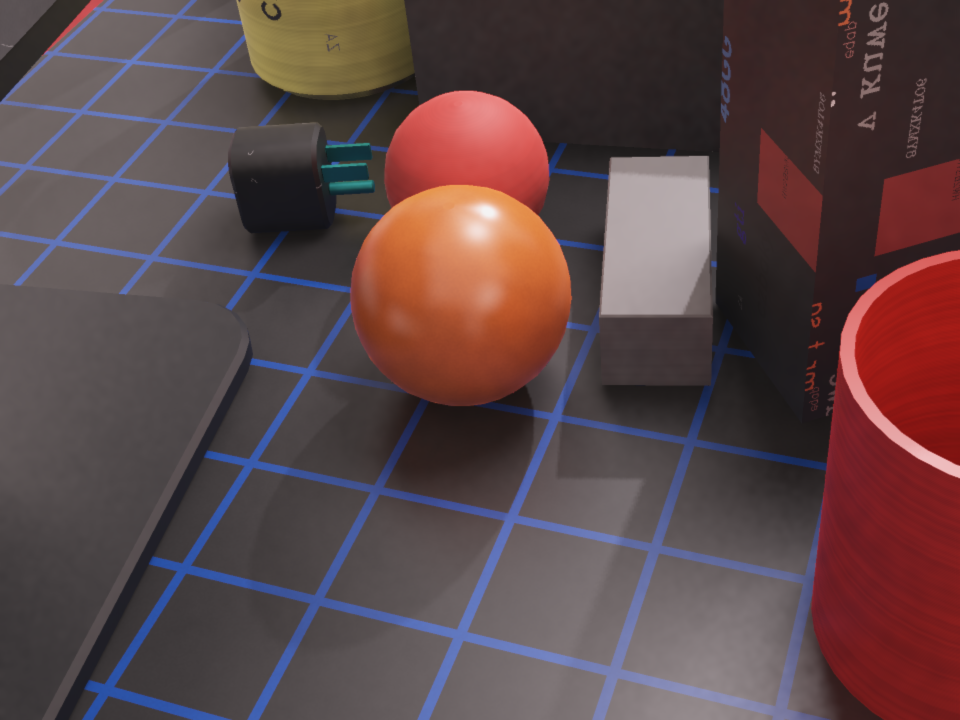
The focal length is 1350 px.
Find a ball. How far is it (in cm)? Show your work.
Pixel: (467, 150)
Endpoints: (389, 147), (546, 155)
Apparent size = √((546 - 389)² + (155 - 147)²) = 157 px
Actual size ≈ 5.3 cm
Distance from the camera = focal length · actual size / apparent size = 1350 · 5.3 / 157 = 45.6 cm
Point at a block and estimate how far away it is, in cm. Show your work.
Pixel: (657, 273)
Endpoints: (602, 271), (711, 271)
Apparent size = 711 - 602 = 109 px
Actual size ≈ 3.3 cm
Distance from the camera = focal length · actual size / apparent size = 1350 · 3.3 / 109 = 40.9 cm
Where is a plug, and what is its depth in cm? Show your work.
Pixel: (293, 176)
Endpoints: (231, 181), (367, 172)
Apparent size = √((367 - 231)² + (181 - 172)²) = 136 px
Actual size ≈ 4.8 cm
Distance from the camera = focal length · actual size / apparent size = 1350 · 4.8 / 136 = 47.6 cm
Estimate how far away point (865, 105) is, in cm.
33.0
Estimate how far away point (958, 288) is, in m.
0.32
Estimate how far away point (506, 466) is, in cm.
40.0
